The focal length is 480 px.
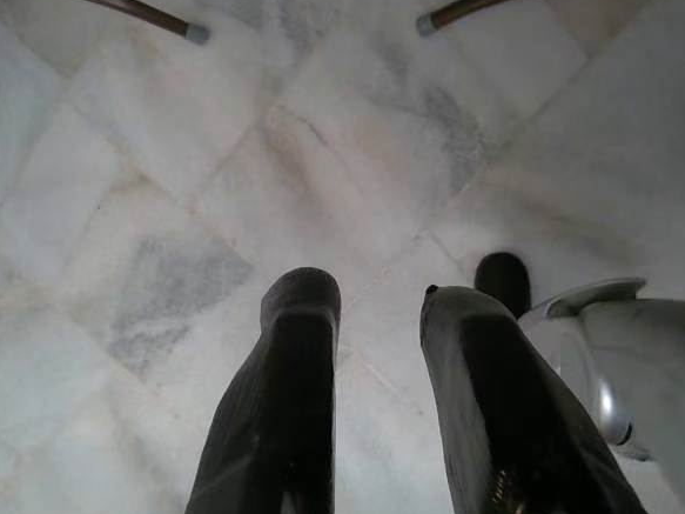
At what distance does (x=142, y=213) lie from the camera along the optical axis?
725 millimetres

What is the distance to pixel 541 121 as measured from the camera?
0.630 metres

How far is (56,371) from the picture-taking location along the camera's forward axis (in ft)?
2.522

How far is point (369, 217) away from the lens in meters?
0.670

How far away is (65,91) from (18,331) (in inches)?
15.63

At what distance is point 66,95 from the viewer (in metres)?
0.747

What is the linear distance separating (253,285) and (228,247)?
6.7 cm

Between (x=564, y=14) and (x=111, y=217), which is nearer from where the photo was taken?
(x=564, y=14)

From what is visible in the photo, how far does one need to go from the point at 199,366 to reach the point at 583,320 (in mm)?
570

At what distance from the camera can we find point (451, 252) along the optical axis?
0.655 meters

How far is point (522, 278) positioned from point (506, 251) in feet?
0.139

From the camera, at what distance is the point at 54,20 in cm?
75.3

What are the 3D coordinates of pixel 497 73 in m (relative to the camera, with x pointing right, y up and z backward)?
(0.208, 0.246, -0.635)

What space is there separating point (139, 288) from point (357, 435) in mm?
394

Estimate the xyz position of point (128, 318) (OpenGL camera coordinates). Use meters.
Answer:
(-0.330, -0.094, -0.736)

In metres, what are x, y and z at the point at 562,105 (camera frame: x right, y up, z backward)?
(0.290, 0.200, -0.625)

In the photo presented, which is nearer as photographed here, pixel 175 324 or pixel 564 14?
pixel 564 14

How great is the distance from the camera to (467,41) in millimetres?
638

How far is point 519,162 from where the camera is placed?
0.636 meters

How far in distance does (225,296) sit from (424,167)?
1.141 ft
